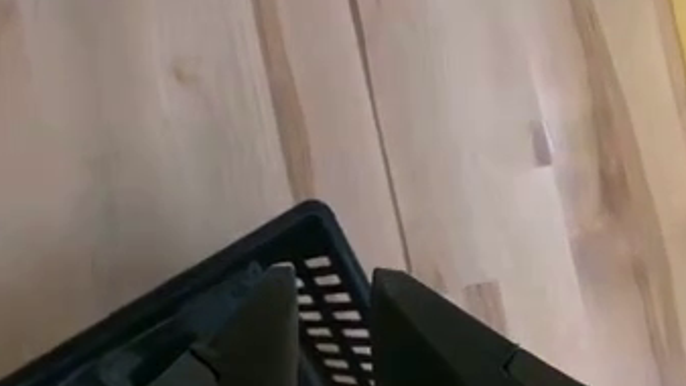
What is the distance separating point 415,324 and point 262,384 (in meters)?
0.025

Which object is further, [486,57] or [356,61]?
[486,57]

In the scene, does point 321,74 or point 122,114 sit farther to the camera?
point 321,74

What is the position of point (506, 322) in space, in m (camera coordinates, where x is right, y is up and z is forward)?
(0.072, -0.057, 0.301)

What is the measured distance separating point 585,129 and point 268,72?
162 mm

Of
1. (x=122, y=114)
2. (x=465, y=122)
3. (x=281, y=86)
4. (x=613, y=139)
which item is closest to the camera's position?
(x=122, y=114)

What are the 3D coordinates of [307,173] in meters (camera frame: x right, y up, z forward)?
(-0.015, 0.008, 0.268)

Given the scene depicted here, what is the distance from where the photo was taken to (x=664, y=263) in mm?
343

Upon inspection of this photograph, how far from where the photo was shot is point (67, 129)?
230mm

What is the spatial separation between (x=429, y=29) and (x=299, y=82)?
69 millimetres

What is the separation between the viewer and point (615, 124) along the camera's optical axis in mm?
340

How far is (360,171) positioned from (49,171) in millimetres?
122

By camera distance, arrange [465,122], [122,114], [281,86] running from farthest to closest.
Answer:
[465,122]
[281,86]
[122,114]

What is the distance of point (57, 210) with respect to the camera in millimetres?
226

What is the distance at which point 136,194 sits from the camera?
238 millimetres

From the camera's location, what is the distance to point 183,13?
0.828 ft

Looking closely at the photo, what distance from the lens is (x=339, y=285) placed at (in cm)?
22.0

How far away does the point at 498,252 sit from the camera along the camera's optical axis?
303 millimetres

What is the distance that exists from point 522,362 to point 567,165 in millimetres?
265

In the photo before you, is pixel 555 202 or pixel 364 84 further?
pixel 555 202

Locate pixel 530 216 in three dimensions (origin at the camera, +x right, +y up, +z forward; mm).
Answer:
(85, -11, 312)

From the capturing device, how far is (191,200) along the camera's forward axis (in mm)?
247

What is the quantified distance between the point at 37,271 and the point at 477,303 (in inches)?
7.16
